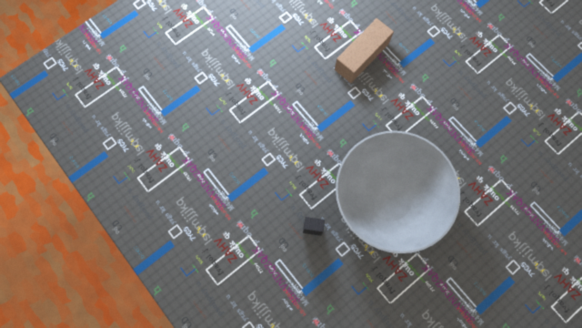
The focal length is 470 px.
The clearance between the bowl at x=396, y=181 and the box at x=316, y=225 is 2.7 centimeters.
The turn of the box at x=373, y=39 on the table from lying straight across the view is 47 deg.
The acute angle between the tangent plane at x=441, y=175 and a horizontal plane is 63 deg.
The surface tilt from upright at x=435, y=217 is 38 deg.
